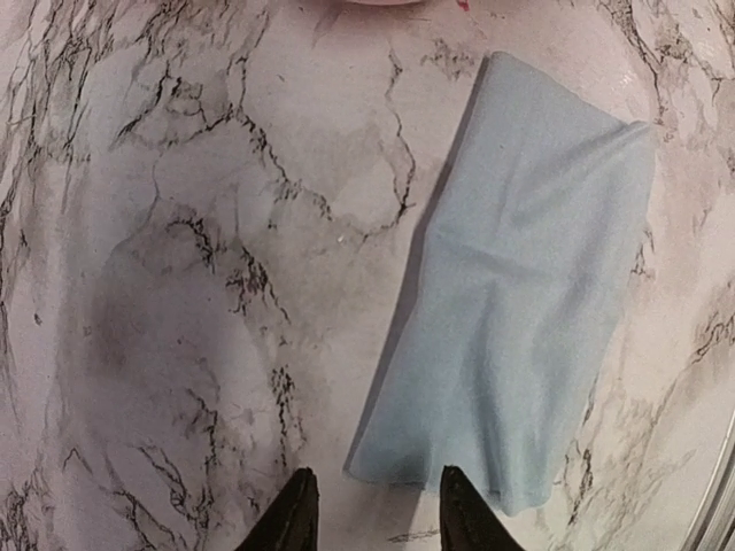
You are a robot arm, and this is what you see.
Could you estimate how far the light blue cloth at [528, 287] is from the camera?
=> 10.6 centimetres
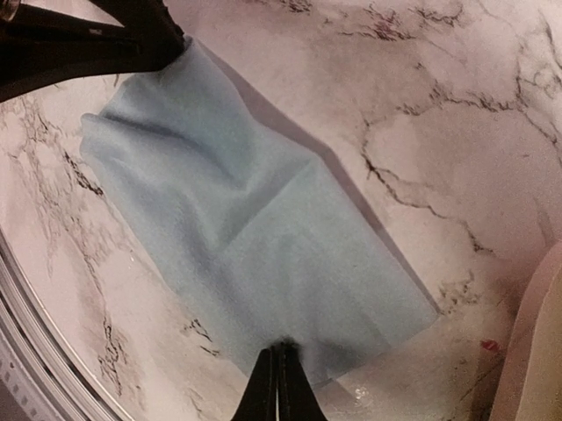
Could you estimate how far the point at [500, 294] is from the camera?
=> 8.0 centimetres
